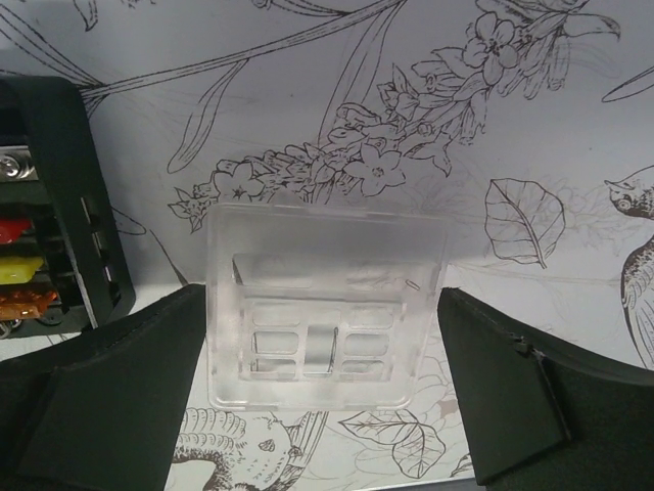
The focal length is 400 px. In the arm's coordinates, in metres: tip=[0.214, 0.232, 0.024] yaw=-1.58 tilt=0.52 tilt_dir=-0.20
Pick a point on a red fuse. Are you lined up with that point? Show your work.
Red fuse: at (12, 227)
Where the gripper would land: (312, 278)
Gap right in the image: about -0.086 m
Gap up in the image: about 0.035 m
Image right, in the arm's axes = (cos(yaw), sin(yaw)) = (cos(-1.58), sin(-1.58)) = (-0.009, -1.000)
Image up, in the arm's axes = (-sin(yaw), cos(yaw)) = (1.000, -0.009)
Move = gap right * image right + gap up * image up = -0.086 * (-0.009, -1.000) + 0.035 * (1.000, -0.009) = (0.036, 0.086) m
Target = tip + move = (0.214, 0.232) + (0.036, 0.086) = (0.250, 0.318) m
Length of the move = sqrt(0.036^2 + 0.086^2) = 0.093 m
Lined up (within 0.02 m)? 0.093 >= 0.02, so no
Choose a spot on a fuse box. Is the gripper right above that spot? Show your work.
Fuse box: at (64, 275)
Where the gripper would land: (312, 278)
Gap right in the image: about -0.079 m
Gap up in the image: about 0.017 m
Image right, in the arm's axes = (cos(yaw), sin(yaw)) = (cos(-1.58), sin(-1.58)) = (-0.009, -1.000)
Image up, in the arm's axes = (-sin(yaw), cos(yaw)) = (1.000, -0.009)
Move = gap right * image right + gap up * image up = -0.079 * (-0.009, -1.000) + 0.017 * (1.000, -0.009) = (0.018, 0.079) m
Target = tip + move = (0.214, 0.232) + (0.018, 0.079) = (0.232, 0.311) m
Length of the move = sqrt(0.018^2 + 0.079^2) = 0.081 m
Lined up (within 0.02 m)? 0.081 >= 0.02, so no
